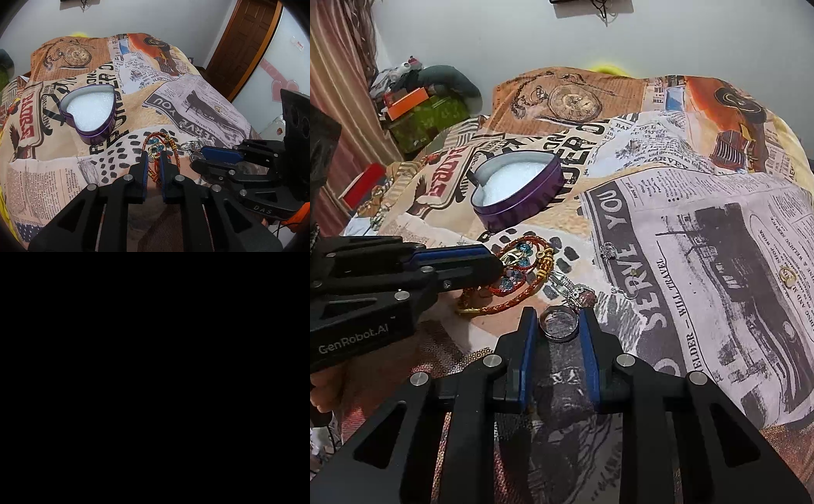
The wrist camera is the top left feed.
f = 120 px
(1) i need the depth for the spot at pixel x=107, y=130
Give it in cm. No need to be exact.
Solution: about 16 centimeters
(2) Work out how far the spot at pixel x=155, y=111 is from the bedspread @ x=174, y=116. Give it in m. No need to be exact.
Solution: about 0.03 meters
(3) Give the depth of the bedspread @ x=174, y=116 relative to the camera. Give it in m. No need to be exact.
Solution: about 0.19 meters
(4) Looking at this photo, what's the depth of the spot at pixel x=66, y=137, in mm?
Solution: about 151 millimeters
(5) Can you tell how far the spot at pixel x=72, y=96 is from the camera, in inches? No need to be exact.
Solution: about 7 inches
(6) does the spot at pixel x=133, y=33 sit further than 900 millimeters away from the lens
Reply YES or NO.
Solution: NO
